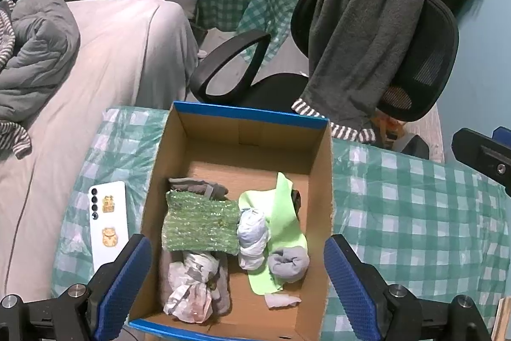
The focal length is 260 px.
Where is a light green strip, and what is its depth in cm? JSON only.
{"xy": [285, 219], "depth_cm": 36.0}
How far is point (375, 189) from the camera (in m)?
0.425
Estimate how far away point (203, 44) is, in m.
1.493
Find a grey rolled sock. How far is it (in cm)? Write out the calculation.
Position in the image: (288, 263)
Edges: (267, 266), (309, 263)
Span in the image = √((309 - 267)² + (266 - 263)²) = 42 px
Physical span ≈ 5.8 cm
Depth = focal length · physical span / span in the image = 260 · 5.8 / 42 = 35.9 cm
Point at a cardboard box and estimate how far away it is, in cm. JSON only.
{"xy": [319, 177], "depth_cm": 36.7}
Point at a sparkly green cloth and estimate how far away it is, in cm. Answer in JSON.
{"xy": [201, 223], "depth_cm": 33.0}
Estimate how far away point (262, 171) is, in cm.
43.8
